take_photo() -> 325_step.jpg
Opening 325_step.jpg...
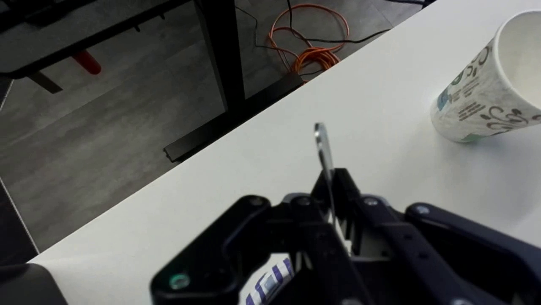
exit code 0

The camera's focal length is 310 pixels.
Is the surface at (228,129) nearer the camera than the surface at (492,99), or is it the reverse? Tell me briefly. The closer one is the surface at (492,99).
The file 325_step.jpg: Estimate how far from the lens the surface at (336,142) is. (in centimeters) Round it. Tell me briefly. I'd say 32 cm.
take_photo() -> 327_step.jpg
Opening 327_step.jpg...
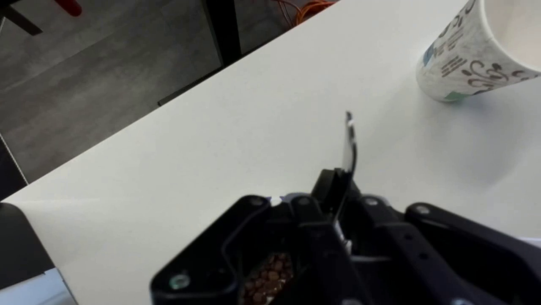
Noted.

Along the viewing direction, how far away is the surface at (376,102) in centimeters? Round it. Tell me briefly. 32 cm, roughly.
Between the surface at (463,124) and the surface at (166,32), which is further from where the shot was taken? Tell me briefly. the surface at (166,32)
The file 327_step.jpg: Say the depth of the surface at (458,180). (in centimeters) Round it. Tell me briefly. Roughly 31 cm from the viewpoint.
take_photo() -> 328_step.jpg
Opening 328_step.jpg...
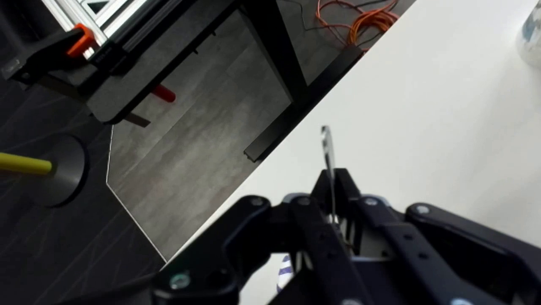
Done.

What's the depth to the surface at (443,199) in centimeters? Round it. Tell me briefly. Roughly 28 cm from the viewpoint.
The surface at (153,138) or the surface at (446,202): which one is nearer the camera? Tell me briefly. The surface at (446,202), I think.
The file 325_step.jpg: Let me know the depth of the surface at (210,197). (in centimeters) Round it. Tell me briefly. It's about 30 cm away.
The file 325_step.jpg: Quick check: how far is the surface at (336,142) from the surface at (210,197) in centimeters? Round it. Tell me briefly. It comes to 14 cm.
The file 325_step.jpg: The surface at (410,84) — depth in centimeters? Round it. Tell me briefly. The depth is 34 cm.
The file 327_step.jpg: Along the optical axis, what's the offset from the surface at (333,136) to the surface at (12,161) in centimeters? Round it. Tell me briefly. 86 cm more distance.
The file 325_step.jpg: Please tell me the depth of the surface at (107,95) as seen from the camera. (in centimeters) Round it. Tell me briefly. Its depth is about 127 cm.
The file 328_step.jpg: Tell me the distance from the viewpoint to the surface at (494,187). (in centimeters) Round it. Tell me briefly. 28 cm.
